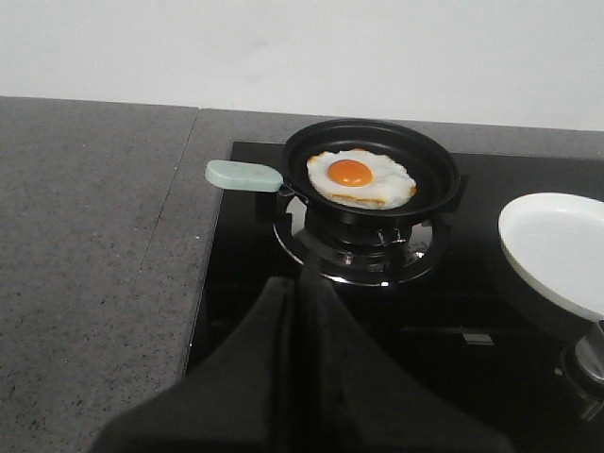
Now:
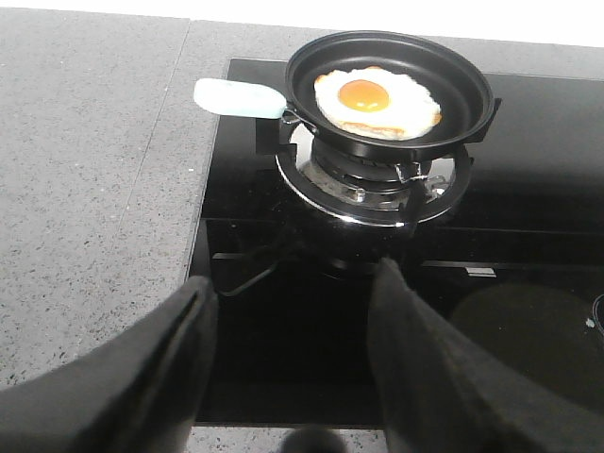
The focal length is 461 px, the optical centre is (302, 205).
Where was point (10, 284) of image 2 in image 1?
[33, 340]
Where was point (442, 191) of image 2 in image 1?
[421, 254]
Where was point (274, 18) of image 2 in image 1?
[271, 106]
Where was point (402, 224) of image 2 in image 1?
[386, 283]
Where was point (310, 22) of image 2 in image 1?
[304, 109]
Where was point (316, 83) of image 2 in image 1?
[308, 162]
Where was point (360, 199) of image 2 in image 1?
[348, 262]
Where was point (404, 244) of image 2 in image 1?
[389, 302]
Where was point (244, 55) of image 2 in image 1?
[246, 138]
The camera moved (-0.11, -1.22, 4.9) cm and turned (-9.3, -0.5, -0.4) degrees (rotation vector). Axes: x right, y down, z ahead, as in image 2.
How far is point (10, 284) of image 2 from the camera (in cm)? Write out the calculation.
Same point in image 1: (33, 340)
Lens distortion: small
Without the rotation = (33, 340) rotated by (9.3, 0.5, 0.4) degrees = (46, 260)
Shift in x = 46 - 10 = 36 px
Pixels from centre = 46 - 302 = -256 px
Depth = (focal length * move right - pixels from centre * move ahead) / shift = (461 * (-0.11) - (-256) * 4.9) / 36 = (-50.71 - (-1254.4)) / 36 = 1203.69 / 36 = 33.4 cm
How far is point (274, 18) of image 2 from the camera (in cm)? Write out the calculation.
Same point in image 1: (271, 106)
Lens distortion: small
Without the rotation = (271, 106) rotated by (9.3, 0.5, 0.4) degrees = (275, 24)
Shift in y = 24 - 18 = 6 px, too small to triangulate
Depth by eye ≈ 62.7 cm
